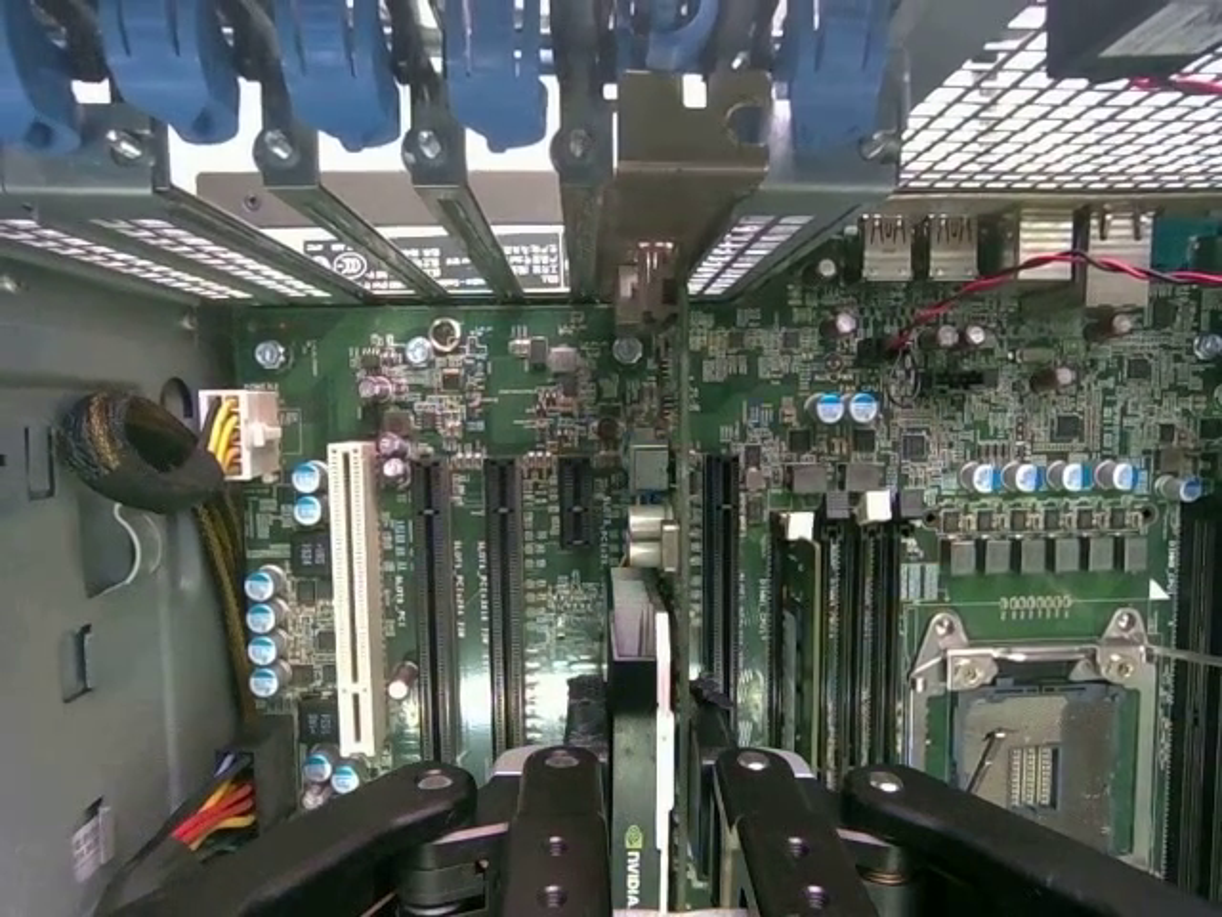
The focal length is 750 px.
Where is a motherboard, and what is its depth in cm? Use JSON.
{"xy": [905, 553], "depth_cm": 22.1}
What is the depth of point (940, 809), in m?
0.091
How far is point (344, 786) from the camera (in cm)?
21.5
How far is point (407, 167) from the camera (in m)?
0.104
